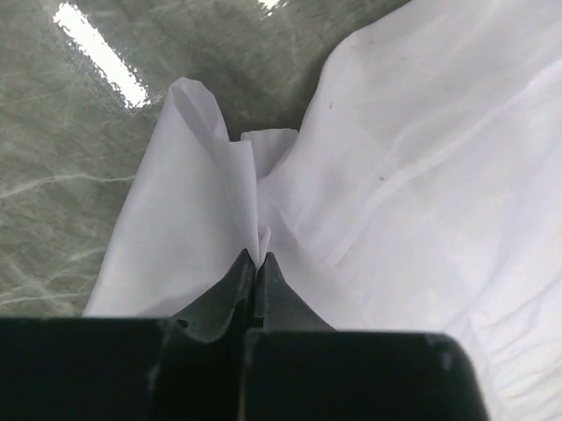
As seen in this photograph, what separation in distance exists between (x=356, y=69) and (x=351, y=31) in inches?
0.65

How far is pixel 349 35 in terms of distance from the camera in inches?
6.41

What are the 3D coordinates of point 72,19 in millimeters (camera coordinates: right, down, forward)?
(-82, -76, 142)

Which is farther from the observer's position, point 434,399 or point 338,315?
point 338,315

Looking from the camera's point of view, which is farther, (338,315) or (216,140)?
(338,315)

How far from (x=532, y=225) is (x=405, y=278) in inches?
3.64

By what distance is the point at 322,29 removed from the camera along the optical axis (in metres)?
0.160

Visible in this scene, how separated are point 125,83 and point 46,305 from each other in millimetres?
138

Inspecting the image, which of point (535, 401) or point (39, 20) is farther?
point (535, 401)

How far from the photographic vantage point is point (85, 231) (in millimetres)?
187

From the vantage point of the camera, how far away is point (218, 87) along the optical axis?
0.164 meters

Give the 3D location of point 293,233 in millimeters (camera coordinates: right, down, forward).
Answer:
(7, 13, 210)

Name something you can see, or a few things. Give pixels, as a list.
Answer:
- white shirt [257,234]

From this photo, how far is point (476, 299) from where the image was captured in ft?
0.892

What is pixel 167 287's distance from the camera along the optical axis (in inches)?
8.34

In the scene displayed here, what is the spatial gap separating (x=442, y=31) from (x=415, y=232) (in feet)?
0.378

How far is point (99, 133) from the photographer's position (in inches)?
6.47

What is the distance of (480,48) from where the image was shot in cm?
17.8
